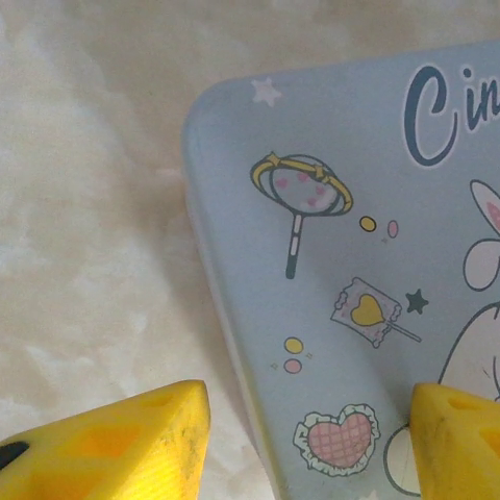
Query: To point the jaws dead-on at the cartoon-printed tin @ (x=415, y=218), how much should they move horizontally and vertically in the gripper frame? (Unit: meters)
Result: 0.024 to the right; 0.038 up
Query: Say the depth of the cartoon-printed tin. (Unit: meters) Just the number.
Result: 0.093
